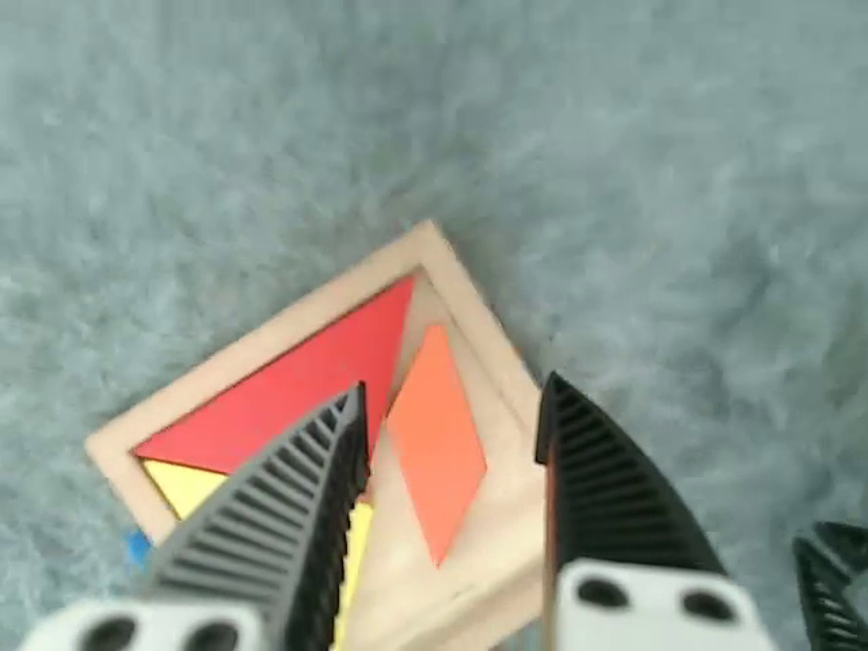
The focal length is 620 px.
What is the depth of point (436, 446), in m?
0.171
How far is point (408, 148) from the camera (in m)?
0.164
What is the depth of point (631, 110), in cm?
16.8
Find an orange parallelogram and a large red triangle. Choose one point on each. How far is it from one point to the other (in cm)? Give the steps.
Orange parallelogram: at (438, 440), depth: about 17.1 cm
Large red triangle: at (292, 388), depth: about 16.4 cm
Offset across the image: about 4.2 cm
Depth offset = 17.1 - 16.4 = 0.7 cm
Straight-line distance = sqrt(offset across the image^2 + depth offset^2) = sqrt(4.2^2 + 0.7^2) = 4.3 cm
